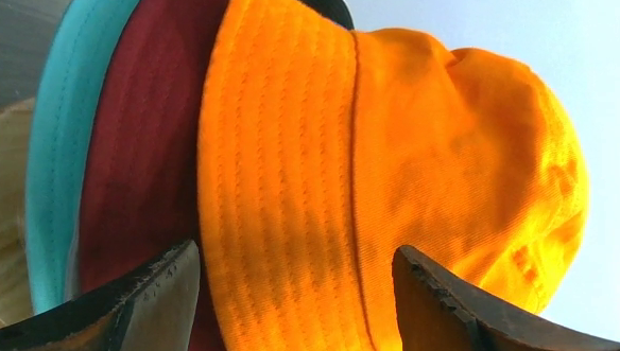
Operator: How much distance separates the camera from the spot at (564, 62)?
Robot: Around 0.761 meters.
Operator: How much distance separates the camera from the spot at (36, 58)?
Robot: Around 0.299 meters.
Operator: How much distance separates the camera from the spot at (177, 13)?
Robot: Around 0.157 meters.
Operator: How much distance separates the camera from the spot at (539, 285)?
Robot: Around 0.195 meters.
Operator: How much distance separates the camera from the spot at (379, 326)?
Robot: Around 0.170 meters.
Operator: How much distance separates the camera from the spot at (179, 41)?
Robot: Around 0.156 meters.
